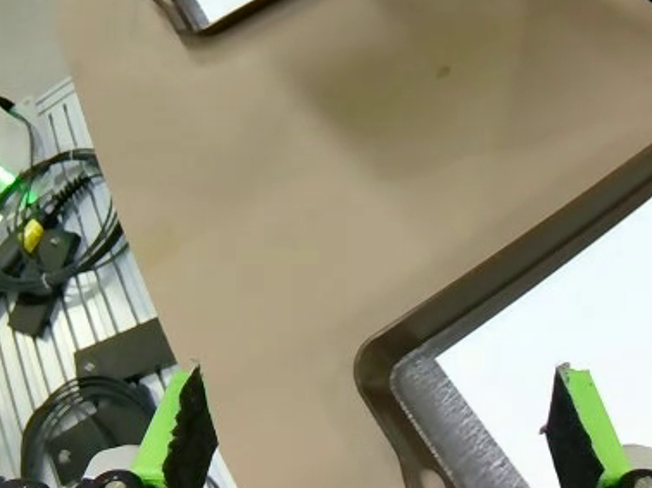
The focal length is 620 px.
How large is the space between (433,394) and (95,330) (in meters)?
0.467

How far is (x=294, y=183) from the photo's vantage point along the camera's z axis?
0.580 metres

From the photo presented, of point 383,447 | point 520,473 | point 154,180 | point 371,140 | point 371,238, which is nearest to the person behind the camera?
point 520,473

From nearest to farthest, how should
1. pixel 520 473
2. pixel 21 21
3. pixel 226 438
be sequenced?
pixel 520 473, pixel 226 438, pixel 21 21

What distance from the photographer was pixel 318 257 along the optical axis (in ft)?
1.764

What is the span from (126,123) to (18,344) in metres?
0.339

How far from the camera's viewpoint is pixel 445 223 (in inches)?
20.48

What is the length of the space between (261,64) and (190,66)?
0.093 metres

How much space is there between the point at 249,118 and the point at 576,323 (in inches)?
14.99

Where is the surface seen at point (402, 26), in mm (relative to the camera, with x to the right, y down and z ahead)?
(81, -234, 639)

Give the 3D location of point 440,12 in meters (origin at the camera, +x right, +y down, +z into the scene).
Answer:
(0.123, -0.250, 0.636)

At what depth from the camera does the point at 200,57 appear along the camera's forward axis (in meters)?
0.699

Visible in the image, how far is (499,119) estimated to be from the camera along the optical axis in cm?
55.4

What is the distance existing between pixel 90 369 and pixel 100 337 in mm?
48

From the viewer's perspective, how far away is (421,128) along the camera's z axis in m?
0.571

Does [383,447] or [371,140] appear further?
[371,140]

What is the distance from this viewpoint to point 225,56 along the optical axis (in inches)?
27.11

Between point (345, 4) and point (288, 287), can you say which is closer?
point (288, 287)

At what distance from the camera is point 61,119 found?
0.936 m

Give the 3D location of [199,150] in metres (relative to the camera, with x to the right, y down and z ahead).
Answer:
(-0.132, -0.095, 0.632)

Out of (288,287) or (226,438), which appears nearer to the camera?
(226,438)

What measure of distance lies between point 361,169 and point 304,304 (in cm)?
13.7

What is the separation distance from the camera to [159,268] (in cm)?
57.7
